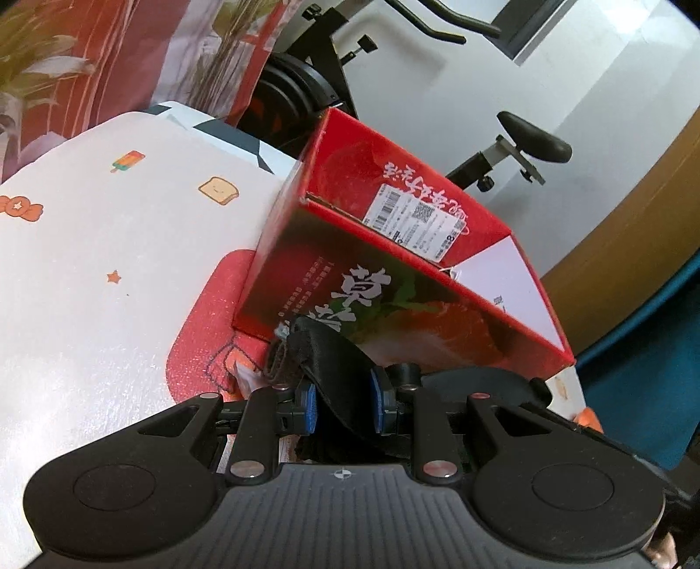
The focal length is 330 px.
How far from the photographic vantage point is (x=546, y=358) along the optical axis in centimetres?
25.3

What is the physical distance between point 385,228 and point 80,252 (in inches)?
13.70

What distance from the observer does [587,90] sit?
2.500 ft

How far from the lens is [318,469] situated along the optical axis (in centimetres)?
5.8

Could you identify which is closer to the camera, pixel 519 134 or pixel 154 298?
pixel 154 298

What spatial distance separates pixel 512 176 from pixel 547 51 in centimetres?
52.7

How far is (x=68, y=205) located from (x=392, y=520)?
322 mm

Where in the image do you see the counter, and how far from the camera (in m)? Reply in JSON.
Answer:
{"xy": [110, 263], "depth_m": 0.206}

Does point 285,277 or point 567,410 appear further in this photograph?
point 567,410

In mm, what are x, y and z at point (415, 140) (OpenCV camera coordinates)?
(255, -547, 1047)

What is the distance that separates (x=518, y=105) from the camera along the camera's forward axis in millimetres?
892

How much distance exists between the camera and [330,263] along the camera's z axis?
18.9cm

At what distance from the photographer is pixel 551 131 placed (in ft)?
3.02

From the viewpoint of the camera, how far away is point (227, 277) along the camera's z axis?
267mm

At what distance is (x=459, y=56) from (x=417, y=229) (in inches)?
34.21

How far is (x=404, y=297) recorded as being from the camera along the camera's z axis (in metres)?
0.21

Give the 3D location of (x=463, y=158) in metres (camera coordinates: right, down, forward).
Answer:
(0.434, -0.495, 1.061)

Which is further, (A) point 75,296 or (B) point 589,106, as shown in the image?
(B) point 589,106
